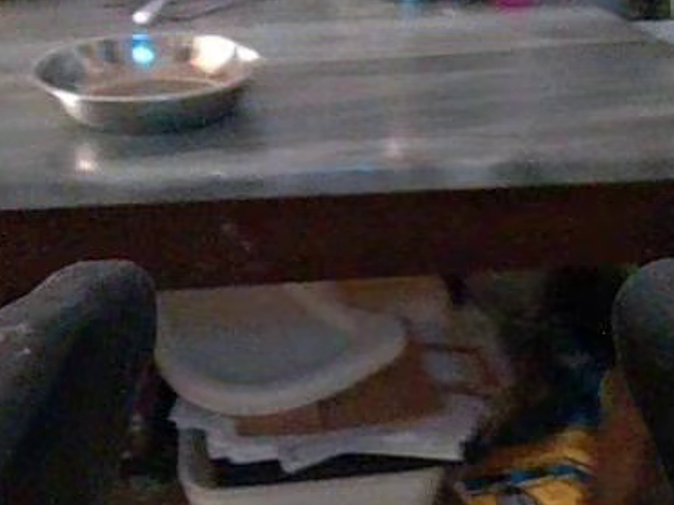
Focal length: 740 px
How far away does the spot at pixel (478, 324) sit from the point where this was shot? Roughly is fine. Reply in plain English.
Depth: 46 in.
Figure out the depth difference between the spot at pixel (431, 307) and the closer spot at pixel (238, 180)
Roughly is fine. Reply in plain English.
That's about 25 in.
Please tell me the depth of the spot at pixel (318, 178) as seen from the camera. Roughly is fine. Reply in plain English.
It's 16 in away.
